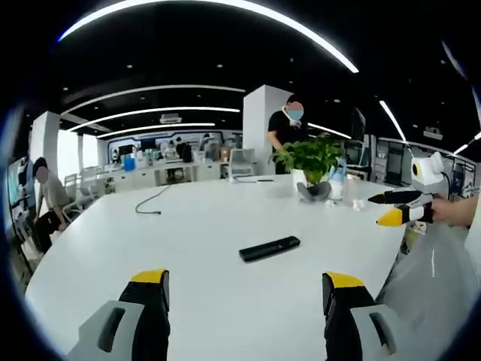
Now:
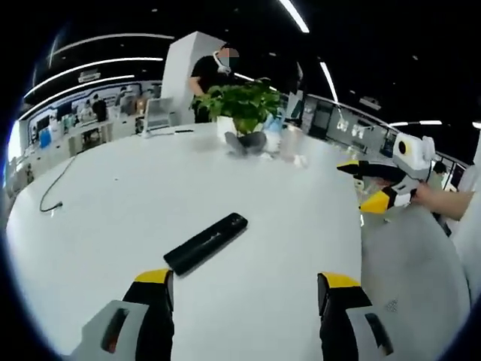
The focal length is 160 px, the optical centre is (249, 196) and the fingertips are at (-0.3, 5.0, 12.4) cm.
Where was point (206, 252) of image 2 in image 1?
[268, 253]
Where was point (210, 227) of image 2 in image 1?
[275, 241]
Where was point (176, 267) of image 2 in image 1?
[246, 256]
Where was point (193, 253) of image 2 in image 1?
[260, 252]
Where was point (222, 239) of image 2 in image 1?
[281, 249]
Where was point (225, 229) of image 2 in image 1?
[285, 244]
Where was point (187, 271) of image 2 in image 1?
[252, 260]
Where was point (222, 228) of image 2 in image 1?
[283, 243]
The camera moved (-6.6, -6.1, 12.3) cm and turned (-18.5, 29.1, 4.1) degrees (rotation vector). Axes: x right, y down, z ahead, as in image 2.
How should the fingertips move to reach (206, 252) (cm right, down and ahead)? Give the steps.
Same point in image 1: (268, 253)
Lens distortion: small
With the camera's turn undone = (268, 253) rotated by (18.5, -29.1, -4.1) degrees = (186, 201)
Parallax in y = 201 − 252 = -51 px
Pixels from centre = 201 − 196 = 5 px
Depth = (focal length × move down − pixels from centre × move ahead) / parallax = (160 × (-6.1) − 5 × 12.3) / (-51) = (-976 − 61.5) / (-51) = -1037.5 / (-51) = 20.3 cm
Right of the camera ≈ -5.9 cm
Down from the camera ≈ 7.7 cm
Offset = (right, down, depth) − fingertips = (-5.9, 7.7, 20.3) − (-0.3, 5.0, 12.4) = (-5.6, 2.7, 7.9) cm
Between the fingers? no
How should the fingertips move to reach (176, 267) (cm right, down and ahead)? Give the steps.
Same point in image 1: (246, 256)
Lens distortion: too large to triangulate
Depth ≈ 17.6 cm
Right of the camera ≈ -9.5 cm
Down from the camera ≈ 9.2 cm
Offset = (right, down, depth) − fingertips = (-9.5, 9.2, 17.6) − (-0.3, 5.0, 12.4) = (-9.2, 4.2, 5.2) cm
Between the fingers? no
